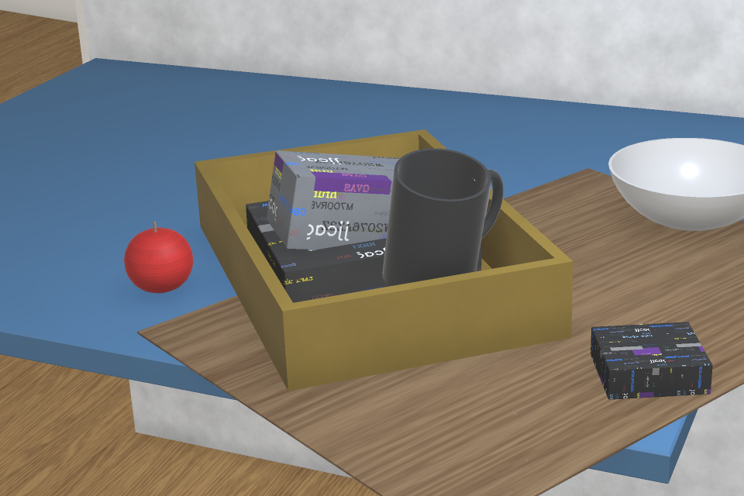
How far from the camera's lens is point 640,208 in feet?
4.613

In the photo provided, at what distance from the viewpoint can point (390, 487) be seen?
1007mm

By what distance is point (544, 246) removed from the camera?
1212 mm

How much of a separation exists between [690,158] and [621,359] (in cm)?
46.2

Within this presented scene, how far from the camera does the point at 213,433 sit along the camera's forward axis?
2322 millimetres

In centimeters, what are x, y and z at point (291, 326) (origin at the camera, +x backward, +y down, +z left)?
(-112.1, 6.5, 6.6)

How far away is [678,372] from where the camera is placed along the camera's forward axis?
110.4 centimetres

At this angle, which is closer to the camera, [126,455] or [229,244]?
[229,244]

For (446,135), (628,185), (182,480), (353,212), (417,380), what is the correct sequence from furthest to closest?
(182,480) > (446,135) > (628,185) > (353,212) > (417,380)

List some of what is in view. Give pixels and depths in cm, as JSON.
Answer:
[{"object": "bowl", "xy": [683, 177], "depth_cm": 150.4}, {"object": "box", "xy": [650, 360], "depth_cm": 111.1}]

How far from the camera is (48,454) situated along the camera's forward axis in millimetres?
2338

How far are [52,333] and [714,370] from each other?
1.956 feet

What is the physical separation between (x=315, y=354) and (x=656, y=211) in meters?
0.437

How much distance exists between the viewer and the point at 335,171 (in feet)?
4.141

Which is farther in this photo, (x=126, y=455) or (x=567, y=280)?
(x=126, y=455)

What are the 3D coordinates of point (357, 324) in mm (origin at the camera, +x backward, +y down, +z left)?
(-1139, 64, 12)

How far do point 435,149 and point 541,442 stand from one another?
28.3 centimetres

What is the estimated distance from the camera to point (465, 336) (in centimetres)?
117.7
